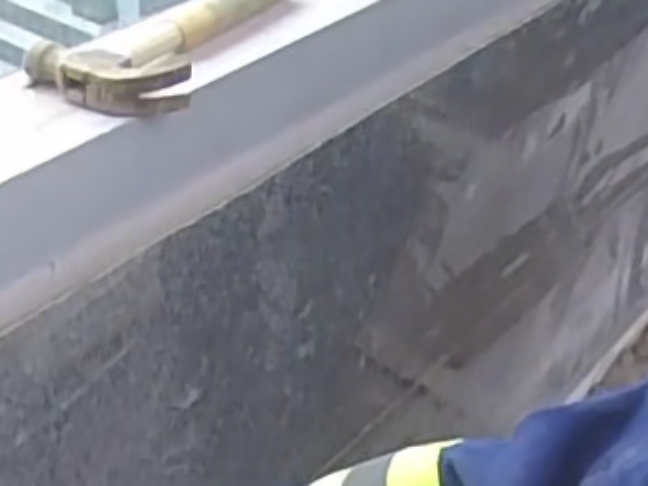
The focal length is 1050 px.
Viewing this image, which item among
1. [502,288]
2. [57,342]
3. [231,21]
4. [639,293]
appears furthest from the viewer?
[639,293]

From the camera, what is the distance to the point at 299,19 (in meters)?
0.88

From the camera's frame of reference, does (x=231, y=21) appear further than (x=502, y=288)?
No

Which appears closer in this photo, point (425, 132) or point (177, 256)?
point (177, 256)

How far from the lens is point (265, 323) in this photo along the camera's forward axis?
893 millimetres

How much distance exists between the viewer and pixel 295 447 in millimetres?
1046

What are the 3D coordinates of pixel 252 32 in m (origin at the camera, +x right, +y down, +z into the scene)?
(-0.059, -0.171, 0.849)

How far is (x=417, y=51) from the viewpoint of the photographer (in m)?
1.04

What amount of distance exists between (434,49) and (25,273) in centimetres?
52.1

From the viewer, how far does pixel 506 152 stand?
116.0 cm

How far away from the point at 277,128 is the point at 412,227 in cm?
23.9

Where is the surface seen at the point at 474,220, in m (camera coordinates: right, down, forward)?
(0.157, -0.026, 1.179)

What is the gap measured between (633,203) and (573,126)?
17.72 inches

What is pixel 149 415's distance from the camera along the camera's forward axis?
0.80 m

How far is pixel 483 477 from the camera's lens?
0.924ft

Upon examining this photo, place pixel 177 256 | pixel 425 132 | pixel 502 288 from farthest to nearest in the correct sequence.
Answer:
pixel 502 288 > pixel 425 132 > pixel 177 256

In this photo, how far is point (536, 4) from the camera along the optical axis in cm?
117.5

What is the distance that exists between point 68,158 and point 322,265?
313mm

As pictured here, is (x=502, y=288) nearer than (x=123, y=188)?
No

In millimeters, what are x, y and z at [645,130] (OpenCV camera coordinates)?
(447, -163, 1583)

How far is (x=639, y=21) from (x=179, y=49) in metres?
0.74

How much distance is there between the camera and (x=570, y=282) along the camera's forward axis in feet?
5.21

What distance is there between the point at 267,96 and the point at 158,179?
0.423 feet
